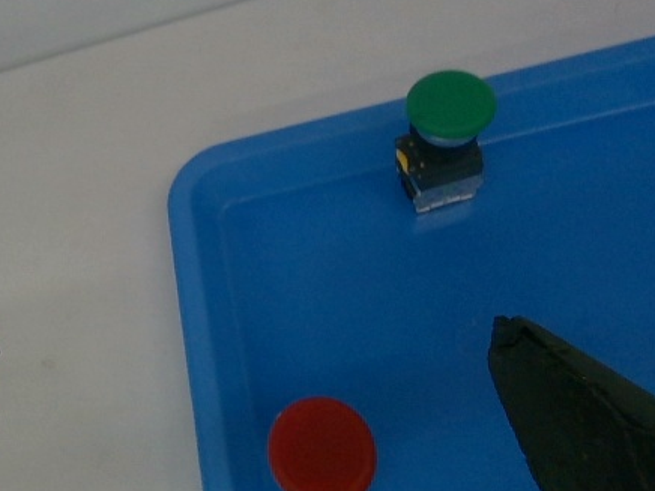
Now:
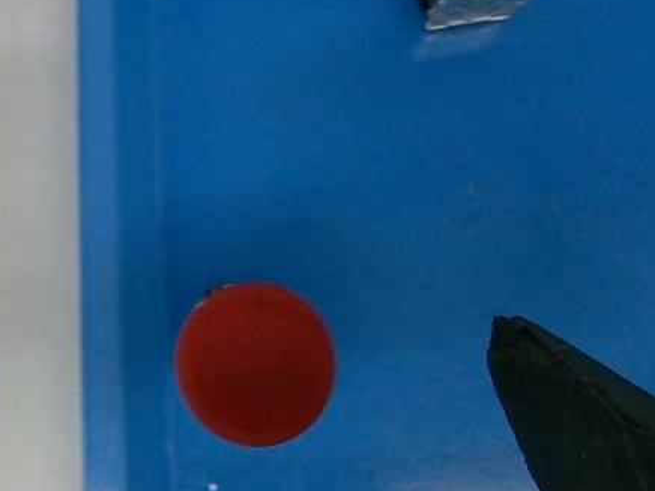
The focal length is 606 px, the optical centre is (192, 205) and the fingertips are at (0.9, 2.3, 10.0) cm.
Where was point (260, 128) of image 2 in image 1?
[311, 297]
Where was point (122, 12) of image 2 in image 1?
[201, 232]
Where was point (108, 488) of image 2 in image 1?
out of view
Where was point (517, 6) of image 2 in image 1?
[476, 188]
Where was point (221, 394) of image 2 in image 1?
[298, 469]
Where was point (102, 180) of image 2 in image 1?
[202, 348]
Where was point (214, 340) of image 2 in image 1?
[289, 436]
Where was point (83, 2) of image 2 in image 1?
[175, 229]
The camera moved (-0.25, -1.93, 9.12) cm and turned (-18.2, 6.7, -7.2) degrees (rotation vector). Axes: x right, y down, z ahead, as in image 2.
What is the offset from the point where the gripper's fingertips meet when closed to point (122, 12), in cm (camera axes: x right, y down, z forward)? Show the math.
Match in image 1: (201, 232)
Lens distortion: small
With the camera's turn undone = (201, 232) rotated by (18.2, -6.7, 7.2) degrees = (137, 31)
Disparity in y = 31 - 12 = 19 px
Pixels from centre = 31 - 205 = -174 px
Depth = (focal length * move down - pixels from centre * move ahead) / disparity = (606 * (-1.93) - (-174) * 9.12) / 19 = (-1169.58 - (-1586.88)) / 19 = 417.3 / 19 = 22.0 cm
Right of the camera = (x - centre x) * depth / focal length = (122 - 192) * 22.0 / 606 = -2.5 cm
Down from the camera = (y - centre y) * depth / focal length = (12 - 205) * 22.0 / 606 = -7.0 cm
From the fingertips = (right, down, depth) - fingertips = (-2.5, -7.0, 22.0) - (0.9, 2.3, 10.0) = (-3.4, -9.3, 12.0) cm
Between the fingers? no
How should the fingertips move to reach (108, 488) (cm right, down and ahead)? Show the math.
Match in image 1: out of view, so can't triangulate
Depth ≈ 18.1 cm
Right of the camera = (x - centre x) * depth / focal length = (108 - 192) * 18.1 / 606 = -2.5 cm
Down from the camera = (y - centre y) * depth / focal length = (488 - 205) * 18.1 / 606 = 8.5 cm
From the fingertips = (right, down, depth) - fingertips = (-2.5, 8.5, 18.1) - (0.9, 2.3, 10.0) = (-3.4, 6.2, 8.1) cm
Between the fingers? no
